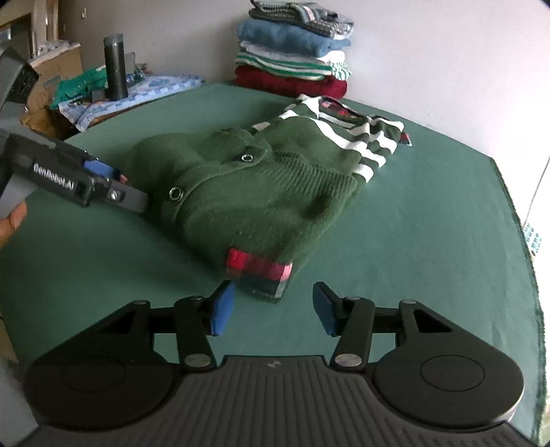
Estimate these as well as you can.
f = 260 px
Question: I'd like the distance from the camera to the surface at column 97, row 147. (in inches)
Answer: I'd estimate 12.4 in.

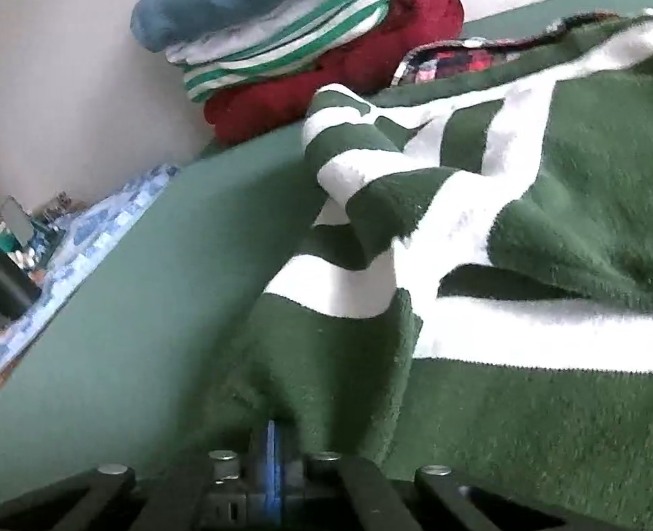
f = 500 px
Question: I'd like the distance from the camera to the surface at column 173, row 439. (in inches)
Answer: I'd estimate 7.9 in.

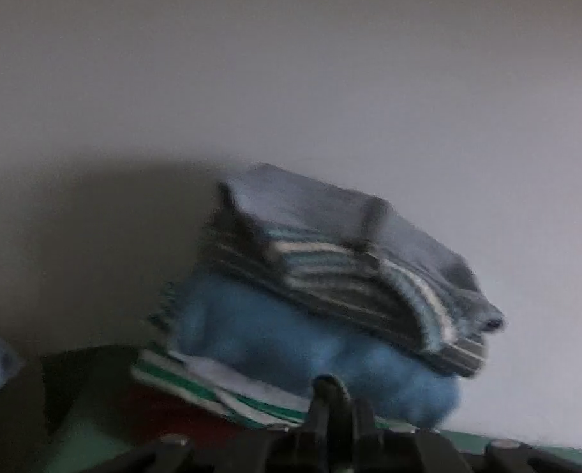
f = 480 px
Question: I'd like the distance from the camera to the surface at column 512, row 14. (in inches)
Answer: I'd estimate 15.3 in.

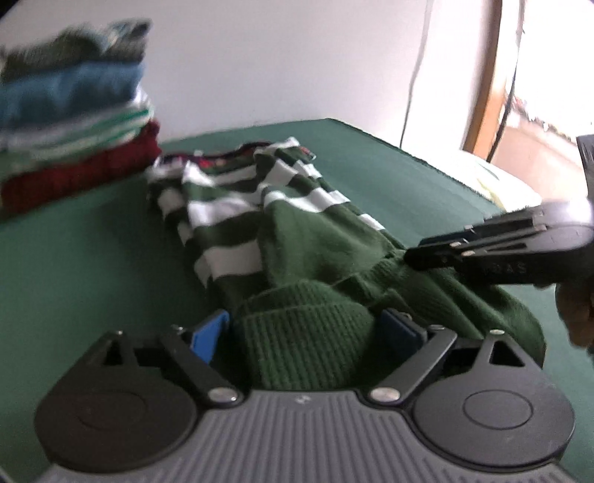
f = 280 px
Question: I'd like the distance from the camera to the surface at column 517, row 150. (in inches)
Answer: I'd estimate 66.8 in.

